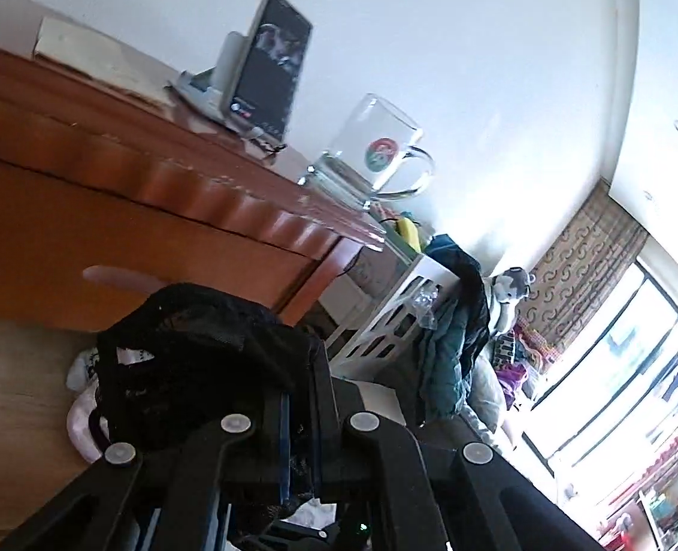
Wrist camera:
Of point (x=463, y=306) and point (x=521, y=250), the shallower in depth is point (x=463, y=306).
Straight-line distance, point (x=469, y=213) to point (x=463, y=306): 24.2 inches.
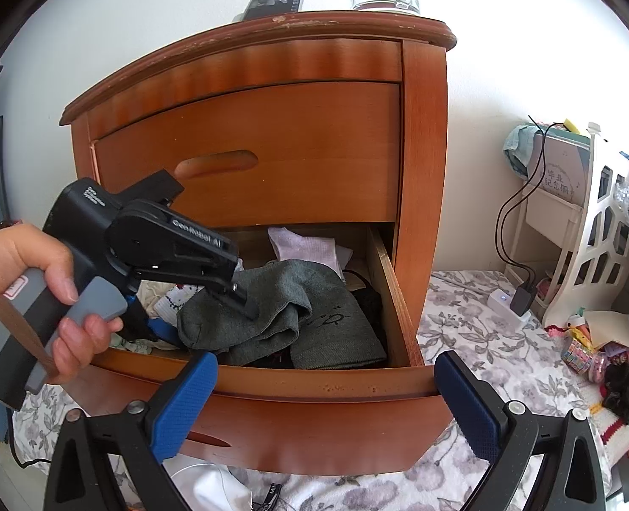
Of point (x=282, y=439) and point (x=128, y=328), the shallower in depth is point (x=282, y=439).
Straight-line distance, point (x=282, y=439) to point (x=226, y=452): 2.7 inches.
